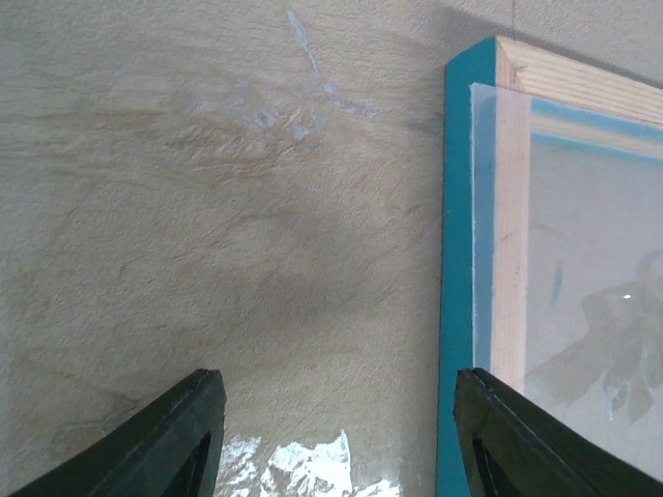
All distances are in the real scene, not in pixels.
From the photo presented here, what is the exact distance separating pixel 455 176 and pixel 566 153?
0.199 ft

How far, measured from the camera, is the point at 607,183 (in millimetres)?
164

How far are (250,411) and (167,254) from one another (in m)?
0.04

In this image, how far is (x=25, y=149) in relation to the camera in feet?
0.27

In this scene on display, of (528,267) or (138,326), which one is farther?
(528,267)

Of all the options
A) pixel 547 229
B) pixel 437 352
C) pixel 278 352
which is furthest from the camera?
pixel 547 229

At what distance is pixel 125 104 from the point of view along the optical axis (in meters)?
0.09

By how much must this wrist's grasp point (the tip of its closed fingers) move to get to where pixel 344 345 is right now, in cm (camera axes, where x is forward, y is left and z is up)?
(1.8, -0.2, 0.7)

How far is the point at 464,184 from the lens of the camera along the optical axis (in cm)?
12.0

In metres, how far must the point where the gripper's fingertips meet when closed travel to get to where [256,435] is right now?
0.03

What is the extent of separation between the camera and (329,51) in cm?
11.1

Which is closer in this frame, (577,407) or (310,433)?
(310,433)

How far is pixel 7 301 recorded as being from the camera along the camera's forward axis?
81 mm

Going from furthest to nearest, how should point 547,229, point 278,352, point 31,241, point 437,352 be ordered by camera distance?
point 547,229
point 437,352
point 278,352
point 31,241

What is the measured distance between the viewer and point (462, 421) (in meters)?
0.09

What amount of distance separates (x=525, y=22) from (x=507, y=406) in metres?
0.14

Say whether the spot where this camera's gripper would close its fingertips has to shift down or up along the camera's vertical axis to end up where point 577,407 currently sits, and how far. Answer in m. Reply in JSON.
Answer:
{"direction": "down", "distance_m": 0.027}

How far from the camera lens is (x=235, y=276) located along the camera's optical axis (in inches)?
3.96

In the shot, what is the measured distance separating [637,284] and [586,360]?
46 millimetres

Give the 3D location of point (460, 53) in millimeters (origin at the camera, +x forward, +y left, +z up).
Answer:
(123, -39, 60)

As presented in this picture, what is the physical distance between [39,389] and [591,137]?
19.3cm

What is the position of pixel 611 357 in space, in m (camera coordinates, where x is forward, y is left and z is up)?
(0.165, -0.115, -0.044)

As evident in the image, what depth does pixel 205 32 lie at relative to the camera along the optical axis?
97 mm

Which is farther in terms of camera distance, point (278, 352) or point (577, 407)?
point (577, 407)

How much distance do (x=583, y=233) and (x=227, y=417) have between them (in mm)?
145

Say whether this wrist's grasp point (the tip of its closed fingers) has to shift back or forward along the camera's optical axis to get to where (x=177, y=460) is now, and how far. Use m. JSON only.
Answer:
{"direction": "back", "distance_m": 0.025}

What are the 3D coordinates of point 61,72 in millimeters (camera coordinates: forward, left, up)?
(85, 57, 37)
